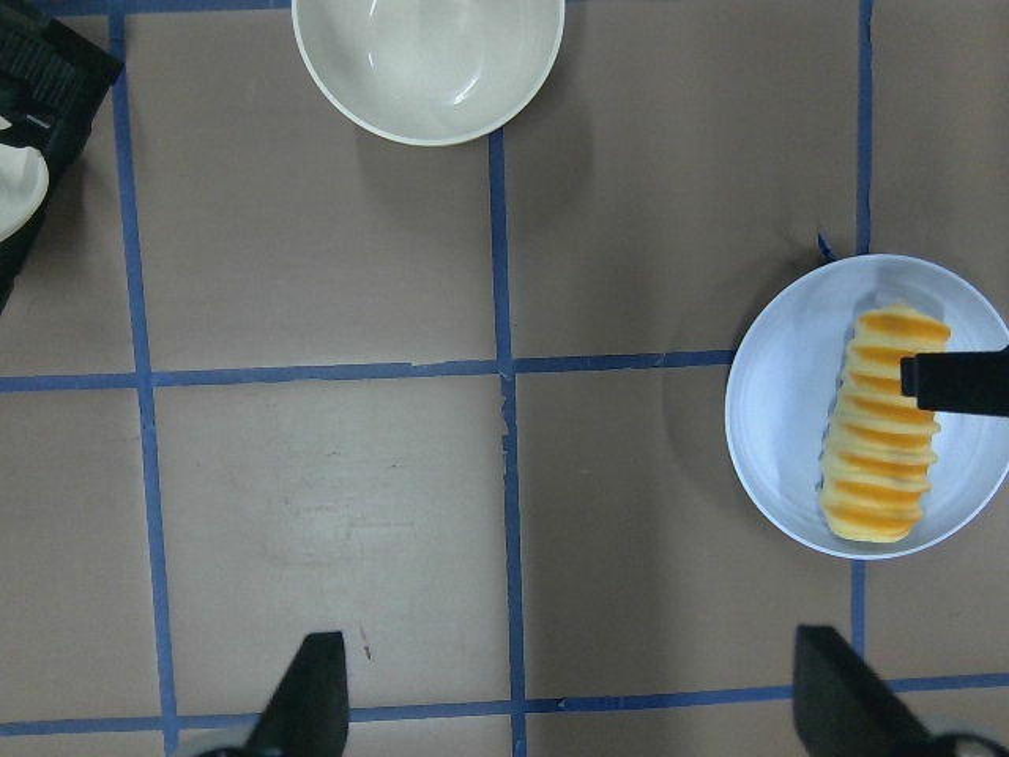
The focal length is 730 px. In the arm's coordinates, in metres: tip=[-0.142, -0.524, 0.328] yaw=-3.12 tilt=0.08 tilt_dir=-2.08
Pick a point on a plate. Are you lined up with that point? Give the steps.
Plate: at (785, 366)
Going straight down, the gripper lands at: (512, 444)
Error right in the image ≈ 0.186 m
Error up in the image ≈ 0.049 m
Image right, in the arm's axes = (cos(yaw), sin(yaw)) = (cos(-3.12), sin(-3.12)) = (-1.000, -0.022)
Image up, in the arm's axes = (-sin(yaw), cos(yaw)) = (0.022, -1.000)
Move = error right * image right + error up * image up = 0.186 * (-1.000, -0.022) + 0.049 * (0.022, -1.000) = (-0.185, -0.053) m
Goal = tip + move = (-0.142, -0.524) + (-0.185, -0.053) = (-0.327, -0.577) m
Distance to move = sqrt((-0.185)^2 + (-0.053)^2) = 0.192 m
Lined up (within 0.02 m)? 0.192 >= 0.02, so no
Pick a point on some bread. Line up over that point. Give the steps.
Bread: at (877, 445)
Going straight down, the gripper lands at: (512, 444)
Error right in the image ≈ 0.227 m
Error up in the image ≈ -0.001 m
Image right, in the arm's axes = (cos(yaw), sin(yaw)) = (cos(-3.12), sin(-3.12)) = (-1.000, -0.022)
Image up, in the arm's axes = (-sin(yaw), cos(yaw)) = (0.022, -1.000)
Move = error right * image right + error up * image up = 0.227 * (-1.000, -0.022) + (-0.001) * (0.022, -1.000) = (-0.227, -0.004) m
Goal = tip + move = (-0.142, -0.524) + (-0.227, -0.004) = (-0.369, -0.528) m
Distance to move = sqrt((-0.227)^2 + (-0.004)^2) = 0.227 m
Lined up before the move (within 0.02 m)? 0.227 >= 0.02, so no
